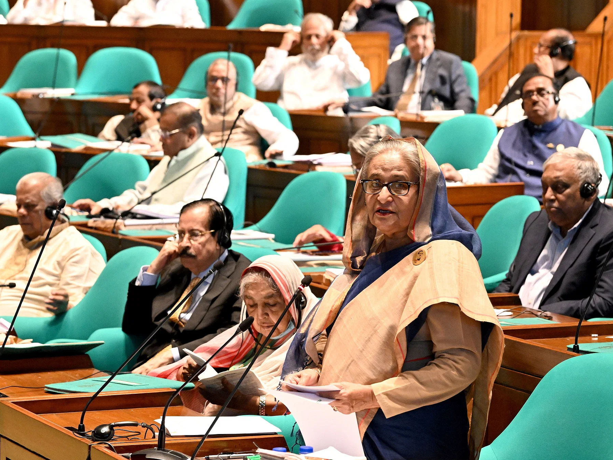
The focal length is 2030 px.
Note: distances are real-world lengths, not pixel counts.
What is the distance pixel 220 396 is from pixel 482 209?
4.44 meters

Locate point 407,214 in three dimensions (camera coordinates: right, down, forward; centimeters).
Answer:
(20, -3, 402)

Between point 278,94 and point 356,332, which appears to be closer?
point 356,332

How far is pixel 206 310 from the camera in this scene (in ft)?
20.7

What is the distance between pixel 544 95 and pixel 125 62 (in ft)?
19.6

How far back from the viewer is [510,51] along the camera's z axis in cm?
1414

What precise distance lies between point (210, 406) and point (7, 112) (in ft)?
29.3

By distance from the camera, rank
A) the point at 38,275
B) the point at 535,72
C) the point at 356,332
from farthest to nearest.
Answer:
the point at 535,72 → the point at 38,275 → the point at 356,332

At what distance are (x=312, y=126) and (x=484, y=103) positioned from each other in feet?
11.3

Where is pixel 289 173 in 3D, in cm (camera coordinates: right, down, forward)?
(-8, -28, 1023)

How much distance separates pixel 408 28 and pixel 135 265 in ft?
18.4

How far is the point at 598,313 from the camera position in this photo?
248 inches

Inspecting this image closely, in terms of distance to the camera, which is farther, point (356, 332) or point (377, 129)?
point (377, 129)

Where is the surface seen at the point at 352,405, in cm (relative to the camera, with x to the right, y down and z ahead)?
(9, 33, 380)

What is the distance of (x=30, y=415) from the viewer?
15.2 ft

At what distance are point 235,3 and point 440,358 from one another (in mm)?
14184

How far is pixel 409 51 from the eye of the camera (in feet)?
41.9

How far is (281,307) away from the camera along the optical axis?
5273 millimetres

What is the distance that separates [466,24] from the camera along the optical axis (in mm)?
17563

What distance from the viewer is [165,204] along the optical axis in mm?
10258

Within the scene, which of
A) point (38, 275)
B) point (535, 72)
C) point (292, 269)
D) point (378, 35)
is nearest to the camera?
point (292, 269)

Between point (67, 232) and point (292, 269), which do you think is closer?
point (292, 269)

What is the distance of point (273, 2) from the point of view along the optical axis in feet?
52.9
